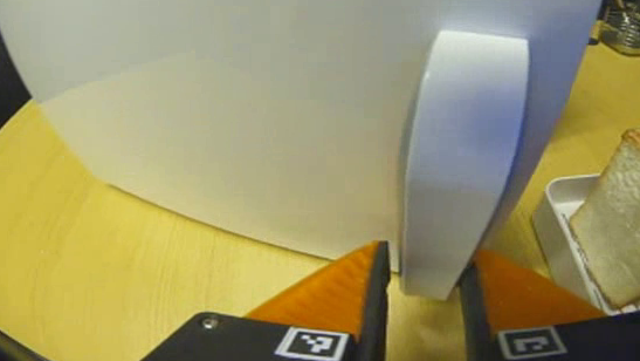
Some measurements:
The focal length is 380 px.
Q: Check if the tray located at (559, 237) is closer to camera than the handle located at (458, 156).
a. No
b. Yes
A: a. No
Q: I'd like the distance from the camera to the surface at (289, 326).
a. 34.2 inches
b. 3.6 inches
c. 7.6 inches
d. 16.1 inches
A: b. 3.6 inches
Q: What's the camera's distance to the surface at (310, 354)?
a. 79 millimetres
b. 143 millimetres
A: a. 79 millimetres
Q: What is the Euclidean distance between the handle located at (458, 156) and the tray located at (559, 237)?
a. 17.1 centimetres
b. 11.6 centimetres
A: a. 17.1 centimetres
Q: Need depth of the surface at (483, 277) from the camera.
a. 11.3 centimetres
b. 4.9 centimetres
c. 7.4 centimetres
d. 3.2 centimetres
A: a. 11.3 centimetres
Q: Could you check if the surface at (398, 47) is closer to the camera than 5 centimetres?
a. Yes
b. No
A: b. No
